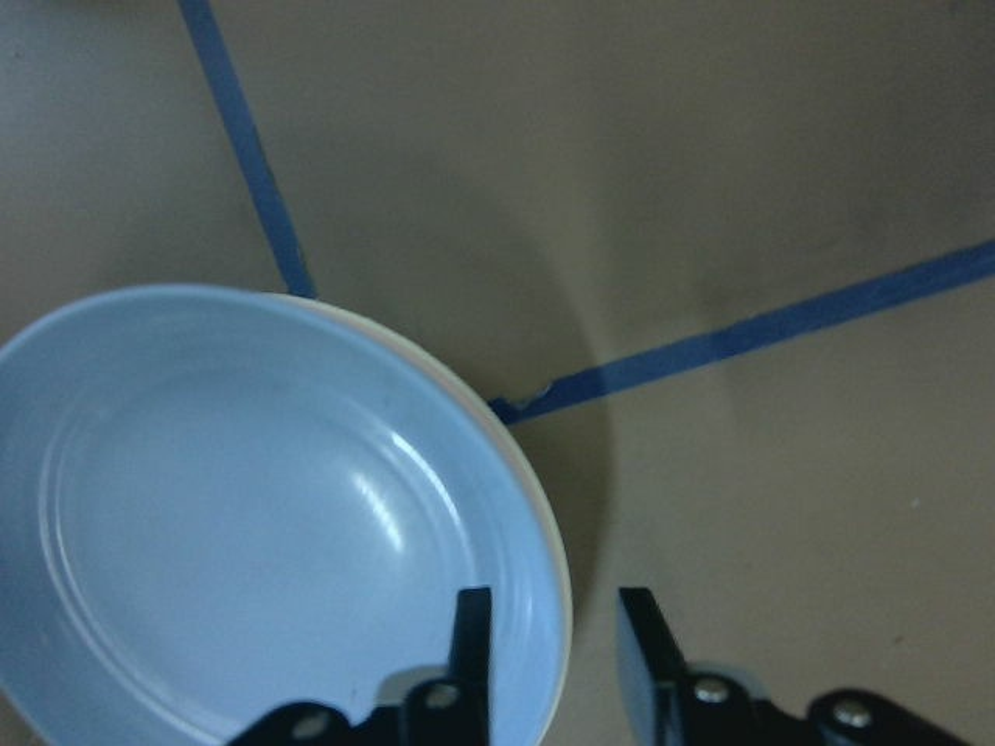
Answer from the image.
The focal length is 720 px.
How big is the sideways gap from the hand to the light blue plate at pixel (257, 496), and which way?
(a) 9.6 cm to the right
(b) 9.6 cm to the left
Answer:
b
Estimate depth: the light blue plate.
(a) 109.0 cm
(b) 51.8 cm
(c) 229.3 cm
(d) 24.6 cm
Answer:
d
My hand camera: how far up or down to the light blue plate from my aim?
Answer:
0.7 cm up
